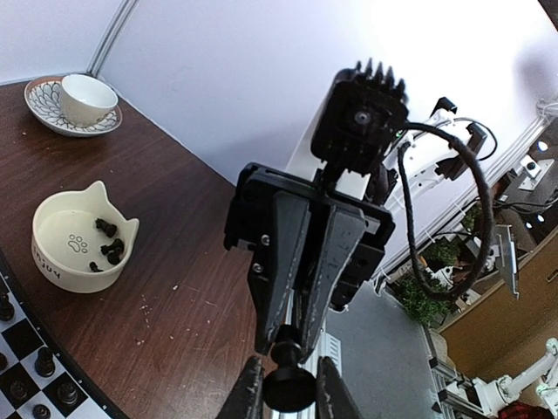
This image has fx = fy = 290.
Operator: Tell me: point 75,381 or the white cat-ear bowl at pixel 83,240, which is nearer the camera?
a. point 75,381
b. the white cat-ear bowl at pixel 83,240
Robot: a. point 75,381
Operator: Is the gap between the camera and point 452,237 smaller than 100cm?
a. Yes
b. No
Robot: a. Yes
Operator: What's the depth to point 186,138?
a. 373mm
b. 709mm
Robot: b. 709mm
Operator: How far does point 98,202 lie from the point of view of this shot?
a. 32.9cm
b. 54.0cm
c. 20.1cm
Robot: a. 32.9cm
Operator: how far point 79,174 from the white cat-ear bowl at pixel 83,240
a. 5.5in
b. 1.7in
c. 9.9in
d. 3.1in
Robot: a. 5.5in
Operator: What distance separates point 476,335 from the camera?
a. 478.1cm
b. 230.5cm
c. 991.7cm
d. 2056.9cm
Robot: b. 230.5cm
